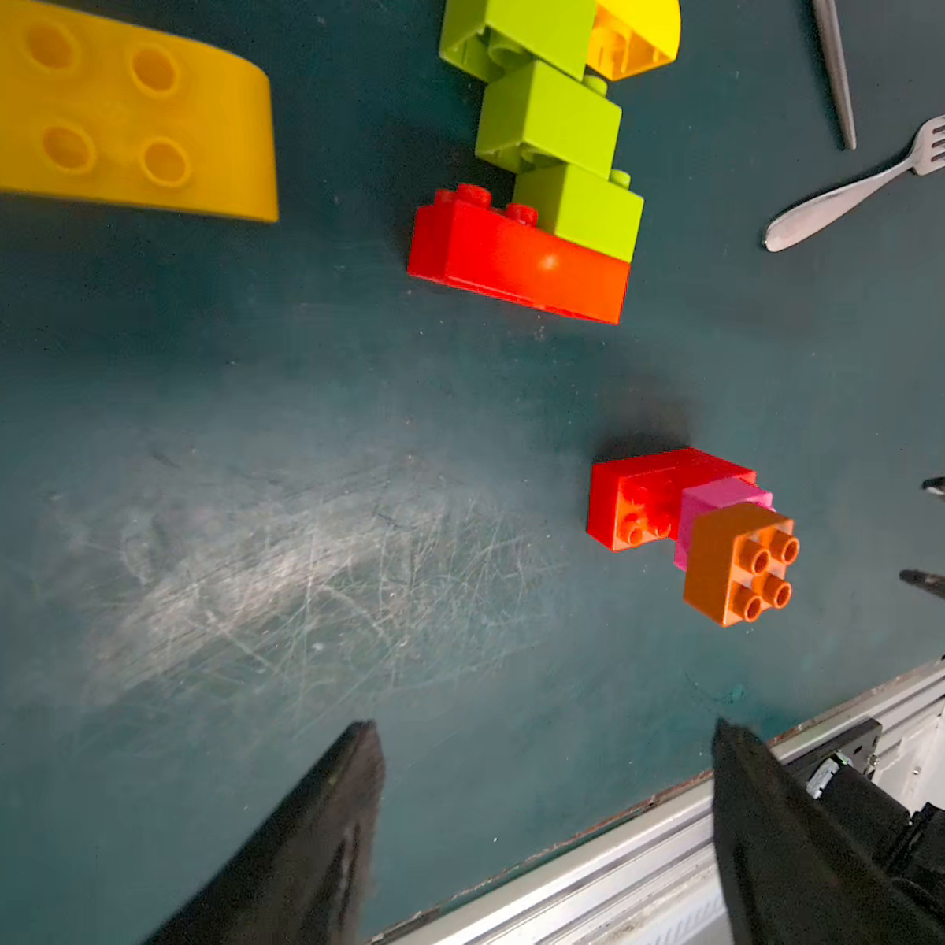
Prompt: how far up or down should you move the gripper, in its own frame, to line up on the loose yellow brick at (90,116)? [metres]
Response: 0.097 up

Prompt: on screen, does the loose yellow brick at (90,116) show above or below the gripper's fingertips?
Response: above

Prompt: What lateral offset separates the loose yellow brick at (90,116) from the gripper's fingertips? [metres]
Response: 0.092 left

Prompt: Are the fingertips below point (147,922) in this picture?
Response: no

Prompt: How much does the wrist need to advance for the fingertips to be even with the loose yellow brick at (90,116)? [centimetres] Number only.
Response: 6.1

